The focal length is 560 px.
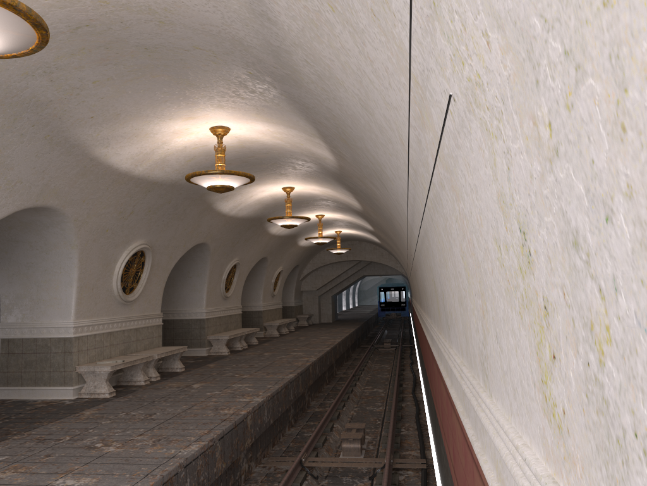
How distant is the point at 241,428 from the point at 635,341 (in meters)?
7.23

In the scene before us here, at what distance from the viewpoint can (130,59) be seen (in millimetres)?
5737

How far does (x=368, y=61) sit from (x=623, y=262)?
2.15 meters

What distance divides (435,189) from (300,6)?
1.45 m

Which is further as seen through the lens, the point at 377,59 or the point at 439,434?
the point at 439,434

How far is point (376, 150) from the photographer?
4663 mm

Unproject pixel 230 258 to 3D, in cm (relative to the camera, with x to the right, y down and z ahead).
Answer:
(-267, 44, 1604)

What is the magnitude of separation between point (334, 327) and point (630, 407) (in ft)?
81.4

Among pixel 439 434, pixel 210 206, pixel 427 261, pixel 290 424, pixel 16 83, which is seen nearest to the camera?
pixel 427 261

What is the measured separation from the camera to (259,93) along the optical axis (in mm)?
6325

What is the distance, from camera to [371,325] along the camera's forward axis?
36.8 metres

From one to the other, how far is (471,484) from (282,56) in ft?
11.2

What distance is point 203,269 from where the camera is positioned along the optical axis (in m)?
14.8

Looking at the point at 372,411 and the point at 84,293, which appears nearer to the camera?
the point at 84,293

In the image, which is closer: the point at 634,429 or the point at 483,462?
the point at 634,429

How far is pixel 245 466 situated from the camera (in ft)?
25.9

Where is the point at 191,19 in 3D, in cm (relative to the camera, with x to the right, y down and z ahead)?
(-110, -187, 470)

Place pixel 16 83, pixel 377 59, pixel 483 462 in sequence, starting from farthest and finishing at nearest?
pixel 16 83 → pixel 377 59 → pixel 483 462

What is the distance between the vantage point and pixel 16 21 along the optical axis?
3.33 m

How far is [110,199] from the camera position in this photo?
8863 millimetres

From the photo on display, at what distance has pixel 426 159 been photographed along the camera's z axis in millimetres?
2240

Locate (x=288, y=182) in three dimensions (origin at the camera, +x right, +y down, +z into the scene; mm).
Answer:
(-774, -1332, 12373)

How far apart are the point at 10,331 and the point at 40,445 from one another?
374cm
